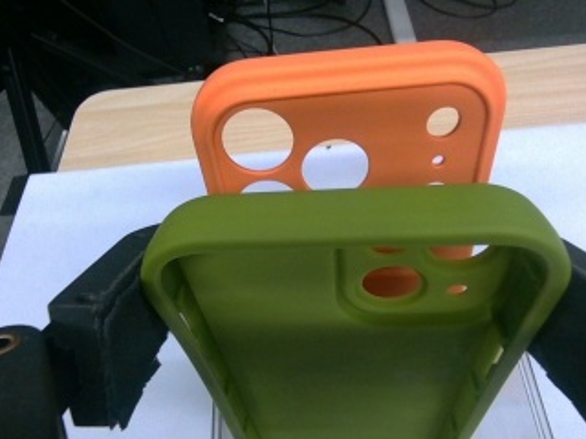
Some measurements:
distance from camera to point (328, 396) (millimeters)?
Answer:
111
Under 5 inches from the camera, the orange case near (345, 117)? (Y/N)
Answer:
Y
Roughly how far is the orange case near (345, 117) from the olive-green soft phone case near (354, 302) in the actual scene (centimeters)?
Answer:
4.1
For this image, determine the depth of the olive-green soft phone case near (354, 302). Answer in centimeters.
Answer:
8.6
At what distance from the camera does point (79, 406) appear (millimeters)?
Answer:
70
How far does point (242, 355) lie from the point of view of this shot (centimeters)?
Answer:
9.6
